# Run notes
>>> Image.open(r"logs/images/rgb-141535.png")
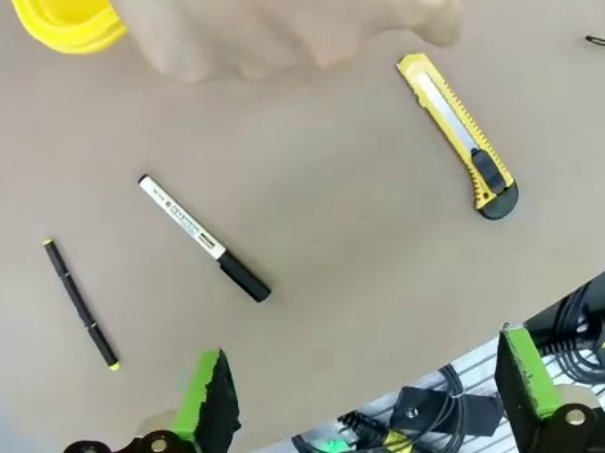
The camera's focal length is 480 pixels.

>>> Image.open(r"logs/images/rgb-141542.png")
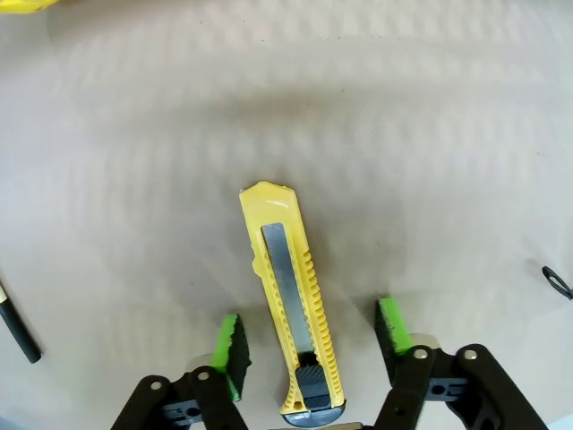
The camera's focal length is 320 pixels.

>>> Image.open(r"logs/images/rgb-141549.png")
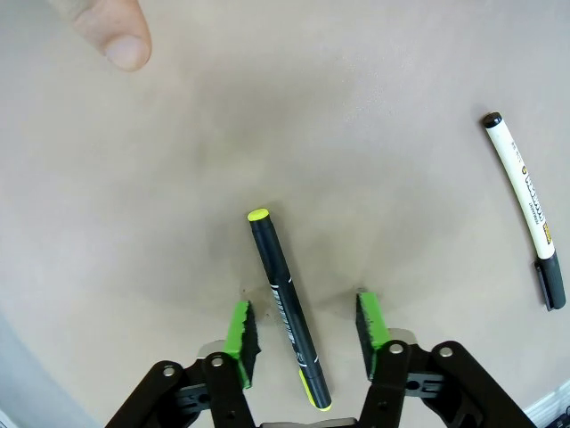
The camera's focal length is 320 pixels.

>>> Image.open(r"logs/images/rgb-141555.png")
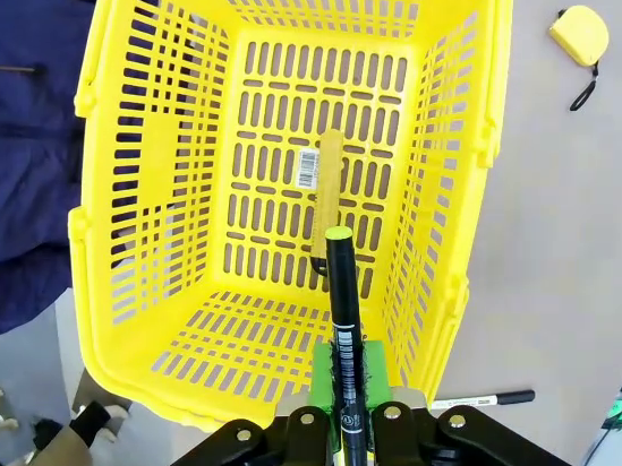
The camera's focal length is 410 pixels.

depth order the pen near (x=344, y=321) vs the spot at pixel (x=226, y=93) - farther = the spot at pixel (x=226, y=93)
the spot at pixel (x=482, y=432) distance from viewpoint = 8.8 centimetres
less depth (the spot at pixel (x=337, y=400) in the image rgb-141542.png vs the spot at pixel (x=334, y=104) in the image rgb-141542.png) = the spot at pixel (x=334, y=104) in the image rgb-141542.png
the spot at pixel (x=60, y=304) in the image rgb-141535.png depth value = 40.8 centimetres
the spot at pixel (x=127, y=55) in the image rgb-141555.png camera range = 26.8 centimetres
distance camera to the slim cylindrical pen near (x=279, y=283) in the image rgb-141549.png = 14.4 centimetres
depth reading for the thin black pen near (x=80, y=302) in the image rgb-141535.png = 40.1 centimetres
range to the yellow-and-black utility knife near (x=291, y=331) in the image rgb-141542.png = 14.5 centimetres
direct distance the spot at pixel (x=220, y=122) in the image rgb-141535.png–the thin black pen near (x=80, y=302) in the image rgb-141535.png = 20.7 centimetres
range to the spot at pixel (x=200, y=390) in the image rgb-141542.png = 8.8 centimetres
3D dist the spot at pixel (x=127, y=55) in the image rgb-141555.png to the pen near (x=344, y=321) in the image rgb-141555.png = 26.0 centimetres
